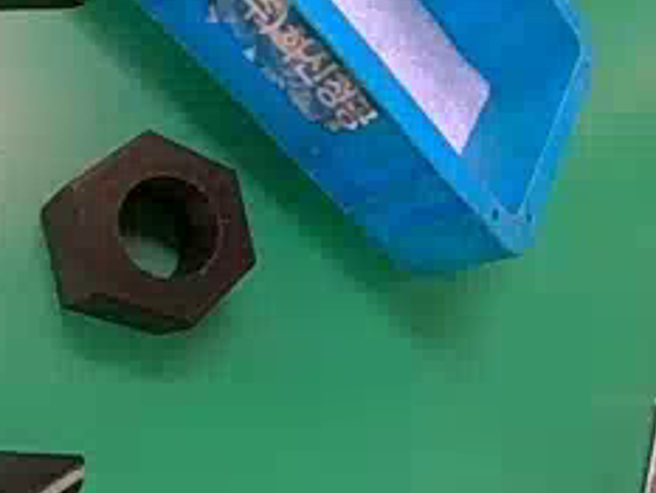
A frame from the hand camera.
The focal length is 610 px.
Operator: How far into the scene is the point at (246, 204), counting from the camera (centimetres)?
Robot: around 38.3 cm
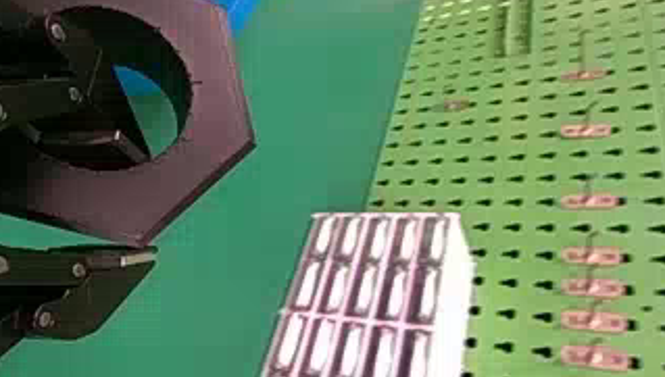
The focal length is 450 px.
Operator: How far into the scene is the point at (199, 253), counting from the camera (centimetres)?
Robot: around 49.6 cm
